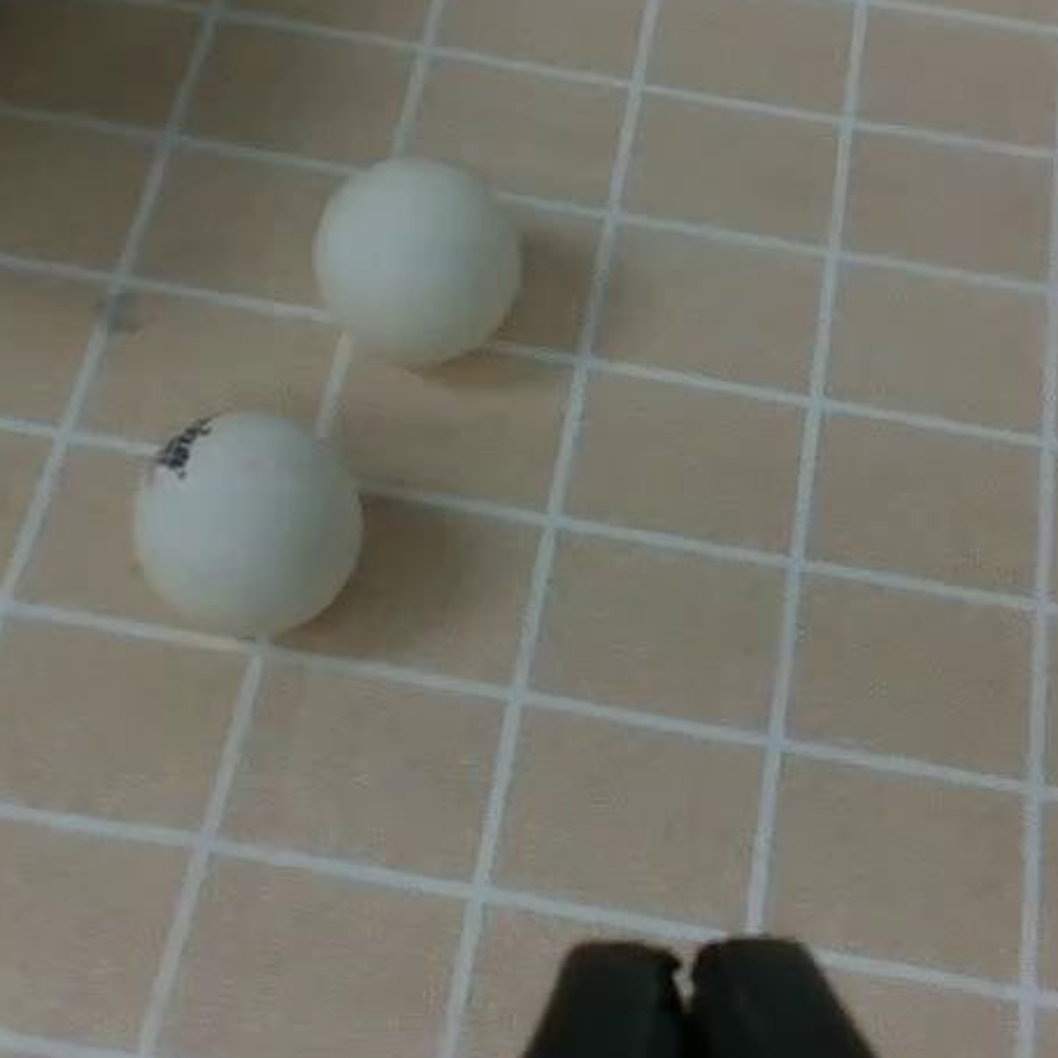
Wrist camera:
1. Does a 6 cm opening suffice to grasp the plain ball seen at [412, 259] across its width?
Yes.
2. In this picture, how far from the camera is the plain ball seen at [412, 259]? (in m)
0.396 m.
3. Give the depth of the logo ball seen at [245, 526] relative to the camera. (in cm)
36.1 cm.
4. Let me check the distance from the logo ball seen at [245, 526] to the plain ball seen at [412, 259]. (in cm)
6.7 cm.
